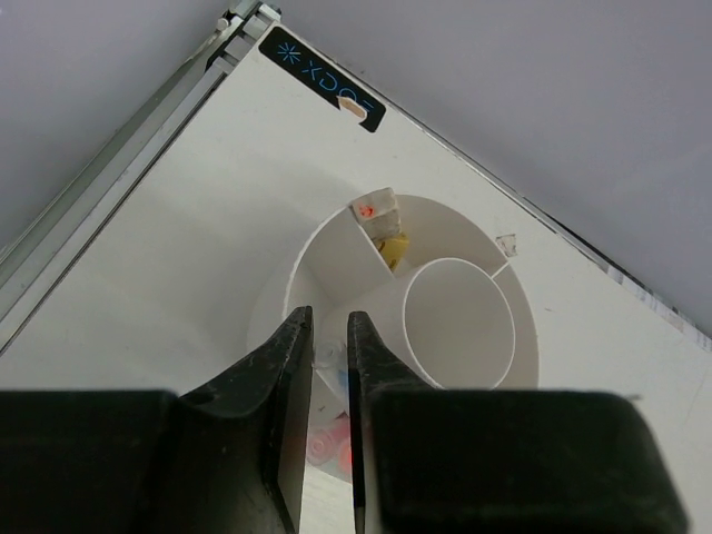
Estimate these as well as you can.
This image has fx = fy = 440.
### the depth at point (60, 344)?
22.2 centimeters

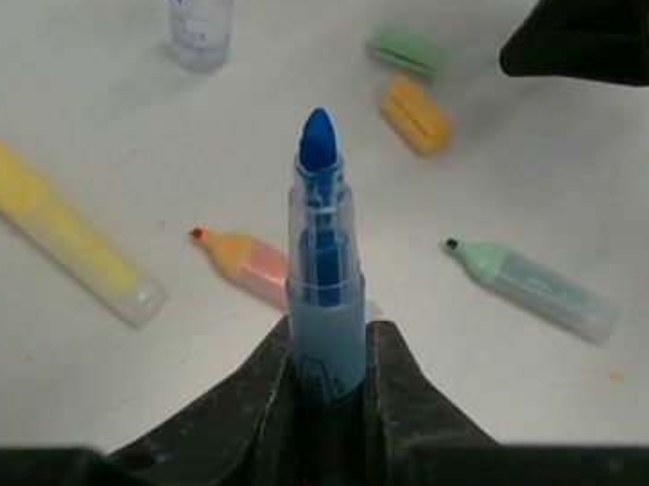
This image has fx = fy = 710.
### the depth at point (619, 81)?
31.3 centimeters

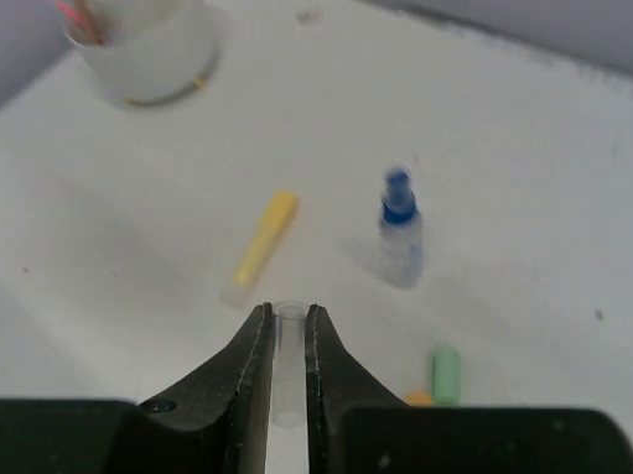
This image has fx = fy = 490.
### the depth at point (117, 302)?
45.2 centimeters

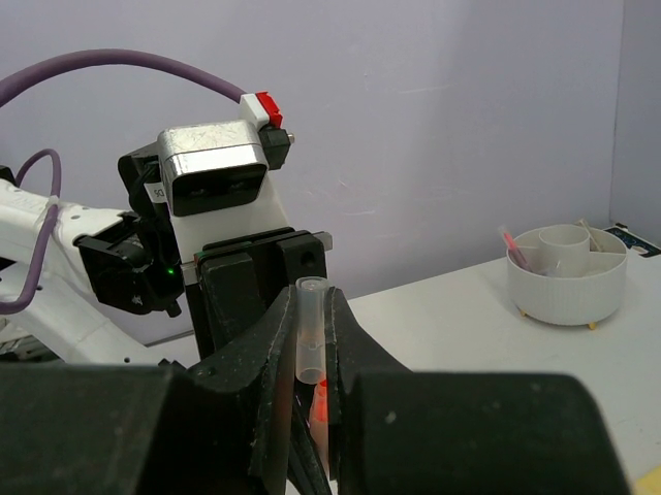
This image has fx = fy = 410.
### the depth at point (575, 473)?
3.0 centimeters

